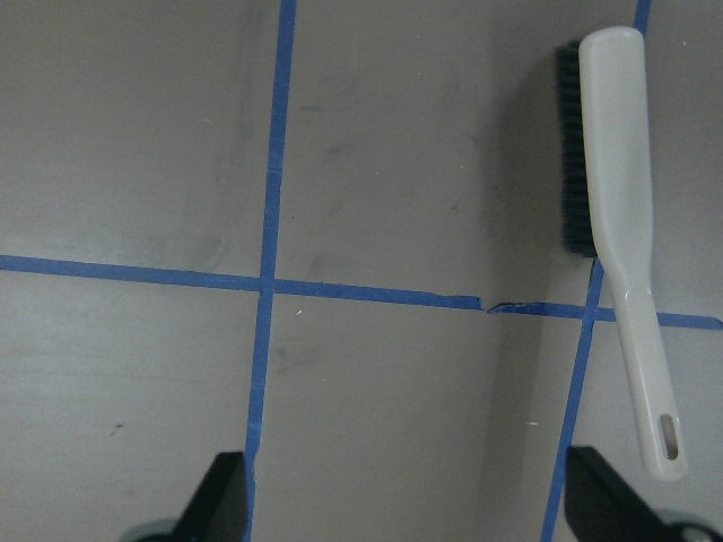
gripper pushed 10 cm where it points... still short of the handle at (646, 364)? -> yes
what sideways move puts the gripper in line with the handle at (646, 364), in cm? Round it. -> right 16 cm
